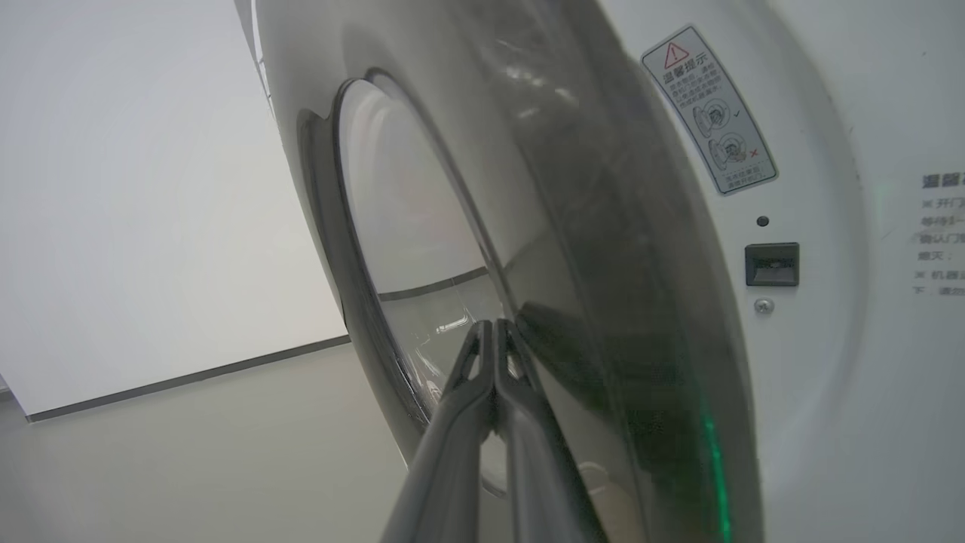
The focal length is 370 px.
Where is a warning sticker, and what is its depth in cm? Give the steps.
Location: (681, 62)
Edges: (667, 39), (754, 184)
Size in the image = sqrt((754 - 667)^2 + (184 - 39)^2) = 169 px
True size: about 6.8 cm
Depth = focal length * true size / size in the image = 370 * 6.8 / 169 = 14.9 cm
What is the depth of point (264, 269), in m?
1.54
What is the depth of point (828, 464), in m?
0.15
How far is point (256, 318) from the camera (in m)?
1.58
